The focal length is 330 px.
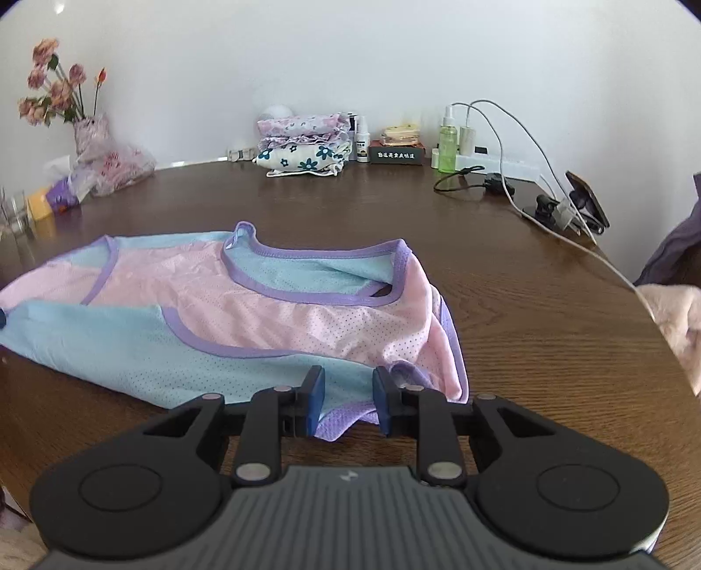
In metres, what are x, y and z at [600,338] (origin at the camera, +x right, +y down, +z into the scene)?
(0.184, 0.030, 0.189)

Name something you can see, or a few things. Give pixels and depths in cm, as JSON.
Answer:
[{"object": "stand", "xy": [587, 202], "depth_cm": 33.0}]

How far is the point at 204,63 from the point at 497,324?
87.8 centimetres

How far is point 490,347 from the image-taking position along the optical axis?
19.3 centimetres

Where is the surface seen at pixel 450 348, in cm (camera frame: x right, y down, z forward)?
(6.0, 3.0, 18.8)

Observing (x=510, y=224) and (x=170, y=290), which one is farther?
(x=510, y=224)

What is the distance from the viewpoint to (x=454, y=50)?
515 mm

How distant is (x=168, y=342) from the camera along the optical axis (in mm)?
197

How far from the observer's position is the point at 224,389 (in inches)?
6.23

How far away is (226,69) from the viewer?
0.62m

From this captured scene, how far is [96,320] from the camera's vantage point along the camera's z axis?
0.21m

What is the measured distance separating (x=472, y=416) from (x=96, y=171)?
1012 millimetres

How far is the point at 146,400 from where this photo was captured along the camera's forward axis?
159 mm

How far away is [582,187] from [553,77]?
394 millimetres

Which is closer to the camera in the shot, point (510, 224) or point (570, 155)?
point (510, 224)

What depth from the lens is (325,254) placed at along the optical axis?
10.85 inches

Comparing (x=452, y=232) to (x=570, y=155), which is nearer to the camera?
(x=452, y=232)

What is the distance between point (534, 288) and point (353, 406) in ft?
0.62
